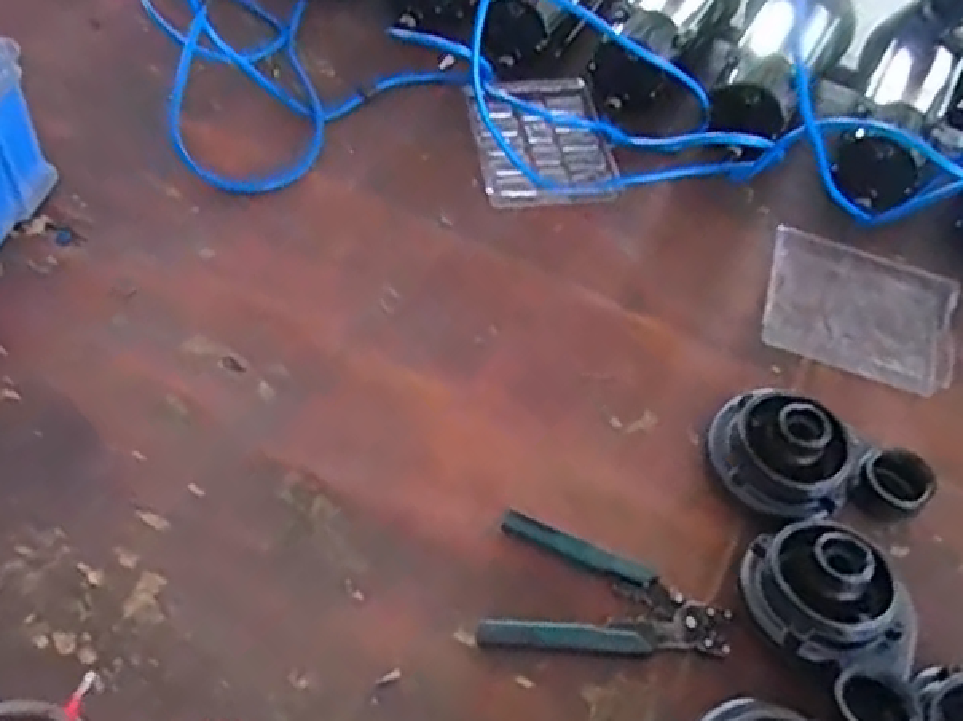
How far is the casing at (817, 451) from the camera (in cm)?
73.6
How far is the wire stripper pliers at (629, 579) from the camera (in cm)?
68.2
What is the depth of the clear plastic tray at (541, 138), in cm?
98.8
